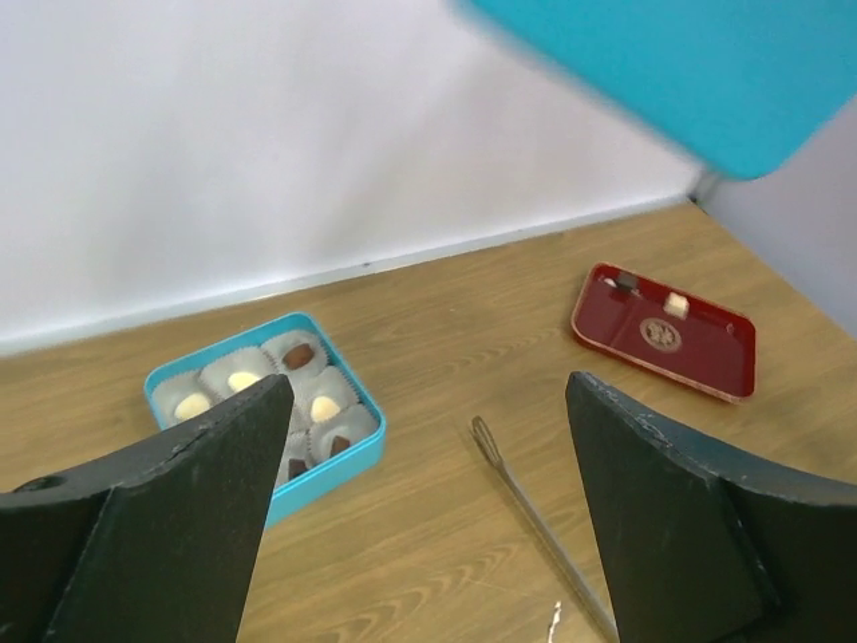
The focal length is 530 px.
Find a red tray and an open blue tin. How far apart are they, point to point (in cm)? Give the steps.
Red tray: pixel (710, 369), depth ≈ 67.8 cm
Open blue tin: pixel (359, 457), depth ≈ 50.8 cm
Offset across the image ≈ 43.8 cm
Depth offset = 67.8 − 50.8 = 17.0 cm
Distance = √(offset across the image² + depth offset²) = √(43.8² + 17.0²) = 47.0 cm
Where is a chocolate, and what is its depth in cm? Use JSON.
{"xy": [301, 356], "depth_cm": 59.1}
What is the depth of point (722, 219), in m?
0.954
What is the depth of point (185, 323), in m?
0.634
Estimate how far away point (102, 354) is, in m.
0.592
